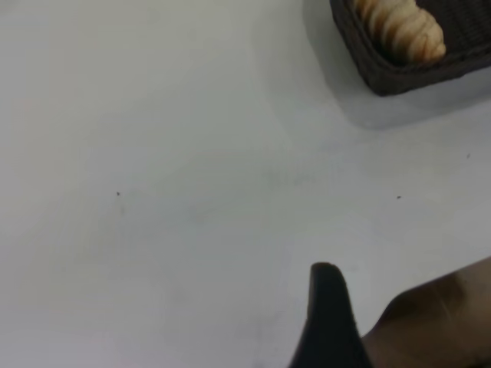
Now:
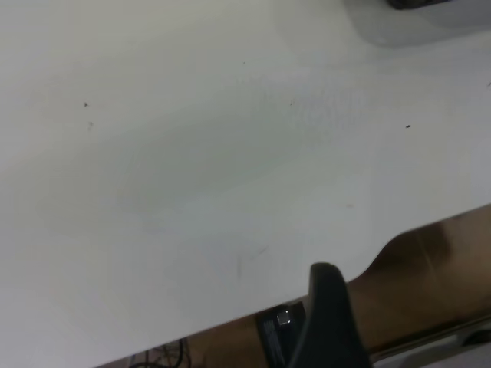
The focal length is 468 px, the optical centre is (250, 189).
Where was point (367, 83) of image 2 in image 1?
[360, 161]
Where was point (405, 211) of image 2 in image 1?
[402, 274]
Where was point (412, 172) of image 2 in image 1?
[406, 238]
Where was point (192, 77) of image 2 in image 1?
[207, 164]
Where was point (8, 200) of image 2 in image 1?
[52, 282]
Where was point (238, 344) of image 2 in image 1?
out of view
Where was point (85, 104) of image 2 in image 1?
[117, 193]
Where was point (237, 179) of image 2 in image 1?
[251, 252]
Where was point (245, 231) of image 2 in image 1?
[261, 299]
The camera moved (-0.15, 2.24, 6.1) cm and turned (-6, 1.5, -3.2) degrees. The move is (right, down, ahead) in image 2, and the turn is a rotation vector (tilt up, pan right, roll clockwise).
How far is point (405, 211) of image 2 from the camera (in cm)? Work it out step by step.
Same point in image 1: (402, 274)
Lens distortion: small
Without the rotation = (402, 274) rotated by (6, -1.5, 3.2) degrees = (383, 231)
Disparity in x = 383 - 405 = -22 px
Pixels from centre = 383 - 250 = 133 px
Depth = (focal length * move right - pixels from centre * move ahead) / disparity = (468 * (-0.15) - 133 * 6.1) / (-22) = (-70.2 - 811.3) / (-22) = -881.5 / (-22) = 40.1 cm
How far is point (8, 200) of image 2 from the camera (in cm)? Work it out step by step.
Same point in image 1: (52, 282)
Lens distortion: small
Without the rotation = (52, 282) rotated by (6, -1.5, 3.2) degrees = (37, 221)
Disparity in x = 37 - 8 = 29 px
Pixels from centre = 37 - 250 = -213 px
Depth = (focal length * move right - pixels from centre * move ahead) / disparity = (468 * (-0.15) - (-213) * 6.1) / 29 = (-70.2 - (-1299.3)) / 29 = 1229.1 / 29 = 42.4 cm
